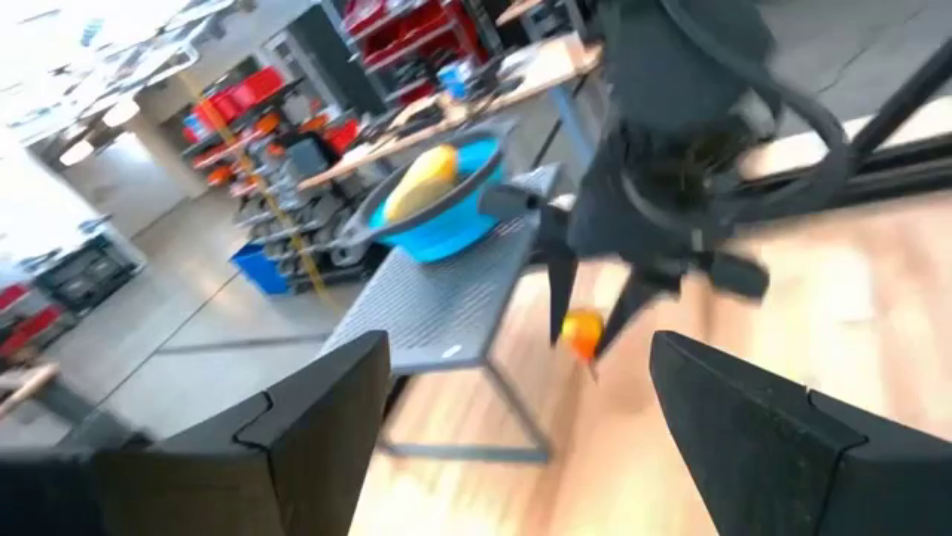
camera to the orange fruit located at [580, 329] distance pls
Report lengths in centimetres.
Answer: 33.1 centimetres
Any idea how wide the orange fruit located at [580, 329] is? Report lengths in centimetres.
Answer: 2.6 centimetres
